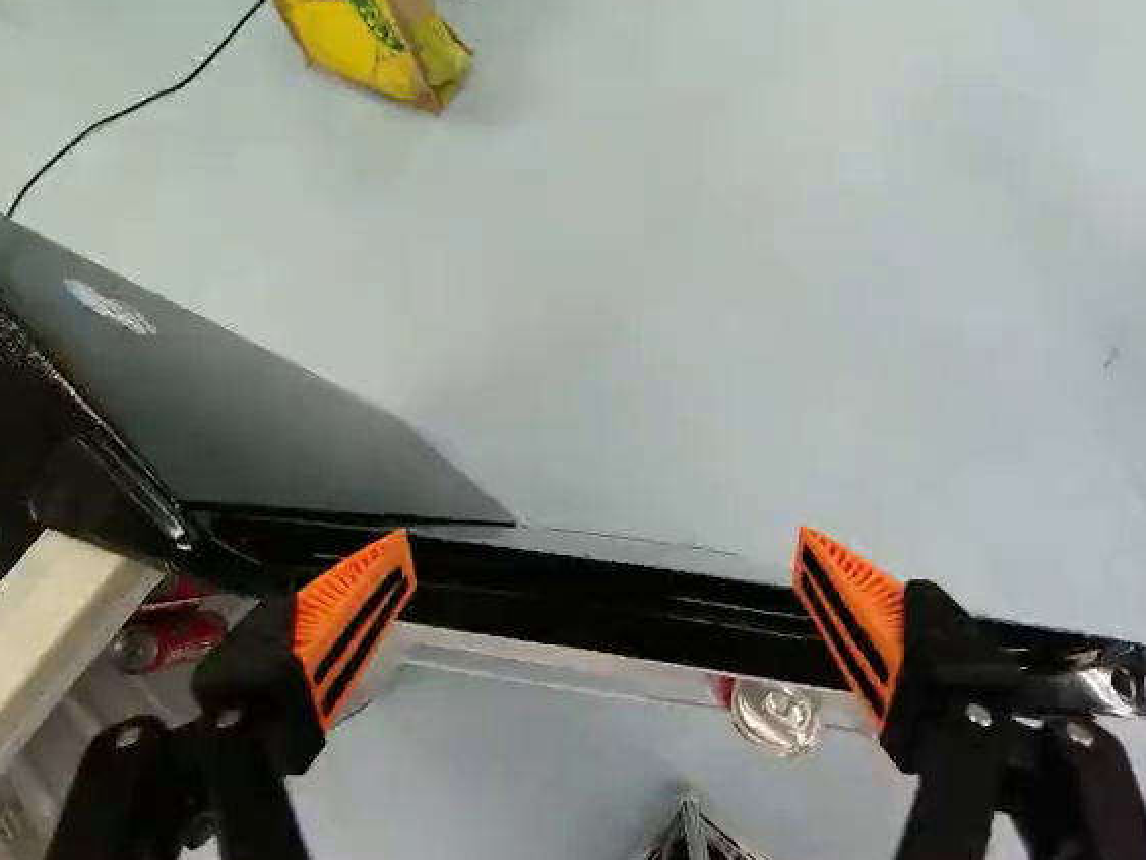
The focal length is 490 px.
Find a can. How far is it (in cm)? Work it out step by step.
Pixel: (161, 641)
Opposite edges: (161, 615), (173, 663)
Apparent span = sqrt((173 - 161)**2 + (663 - 615)**2) = 49 px
Physical span ~ 5.5 cm
Depth = focal length * physical span / apparent span = 490 * 5.5 / 49 = 55.0 cm
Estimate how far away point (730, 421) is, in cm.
104.9
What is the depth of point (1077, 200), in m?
1.09
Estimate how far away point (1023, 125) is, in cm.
114.1
